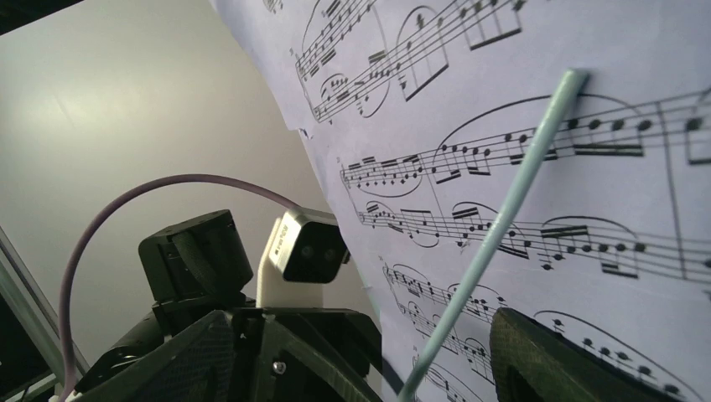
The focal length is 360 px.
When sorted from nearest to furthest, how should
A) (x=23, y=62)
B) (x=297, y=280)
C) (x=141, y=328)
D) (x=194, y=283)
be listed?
(x=297, y=280)
(x=194, y=283)
(x=141, y=328)
(x=23, y=62)

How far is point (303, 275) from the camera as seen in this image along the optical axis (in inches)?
8.75

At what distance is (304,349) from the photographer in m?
0.182

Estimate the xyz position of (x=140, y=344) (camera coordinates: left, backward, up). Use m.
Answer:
(0.161, -0.265, -0.104)

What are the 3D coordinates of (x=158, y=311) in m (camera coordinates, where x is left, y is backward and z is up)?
(0.149, -0.267, -0.080)

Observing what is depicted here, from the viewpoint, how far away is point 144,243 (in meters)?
0.263

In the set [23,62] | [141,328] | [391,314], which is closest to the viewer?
[391,314]

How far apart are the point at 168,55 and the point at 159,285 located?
442 mm

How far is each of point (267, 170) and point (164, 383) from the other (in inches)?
21.71

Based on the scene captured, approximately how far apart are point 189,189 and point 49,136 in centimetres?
22.4

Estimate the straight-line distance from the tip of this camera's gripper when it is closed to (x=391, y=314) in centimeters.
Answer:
7.6

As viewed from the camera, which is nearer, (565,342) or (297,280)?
(565,342)

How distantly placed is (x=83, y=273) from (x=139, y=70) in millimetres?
350

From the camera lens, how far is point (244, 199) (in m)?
0.613

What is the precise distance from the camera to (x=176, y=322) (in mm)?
268

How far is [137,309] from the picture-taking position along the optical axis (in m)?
0.623

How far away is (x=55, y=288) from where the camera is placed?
1.958 ft

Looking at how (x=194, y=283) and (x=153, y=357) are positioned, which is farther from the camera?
(x=194, y=283)

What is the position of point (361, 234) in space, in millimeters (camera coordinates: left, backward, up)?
(-2, -158, -13)

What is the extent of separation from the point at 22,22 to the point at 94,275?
1.323 ft

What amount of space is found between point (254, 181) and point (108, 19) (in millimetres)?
326

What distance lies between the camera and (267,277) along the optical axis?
22.5 centimetres

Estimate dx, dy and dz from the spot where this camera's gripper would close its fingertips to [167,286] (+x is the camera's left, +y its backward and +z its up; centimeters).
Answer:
(14.1, -16.8, -2.6)

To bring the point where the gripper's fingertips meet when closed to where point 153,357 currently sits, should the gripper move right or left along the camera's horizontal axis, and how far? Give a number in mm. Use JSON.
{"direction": "left", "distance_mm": 41}

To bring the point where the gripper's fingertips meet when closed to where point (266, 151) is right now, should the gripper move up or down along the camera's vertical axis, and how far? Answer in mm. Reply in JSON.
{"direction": "up", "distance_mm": 122}

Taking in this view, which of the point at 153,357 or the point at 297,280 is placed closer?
the point at 153,357

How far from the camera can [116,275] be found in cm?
60.8
